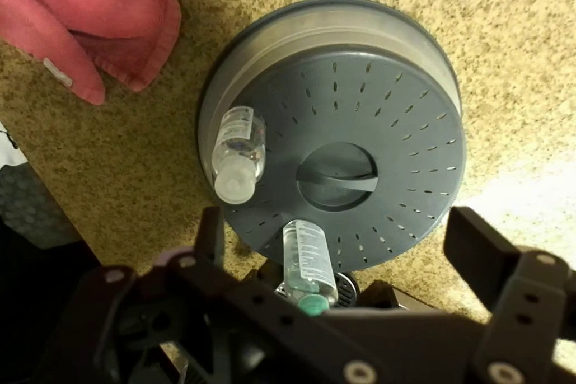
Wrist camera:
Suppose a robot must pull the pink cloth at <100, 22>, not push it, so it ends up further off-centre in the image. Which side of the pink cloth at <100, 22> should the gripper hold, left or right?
left

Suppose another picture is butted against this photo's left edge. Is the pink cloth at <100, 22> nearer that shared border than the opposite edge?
yes

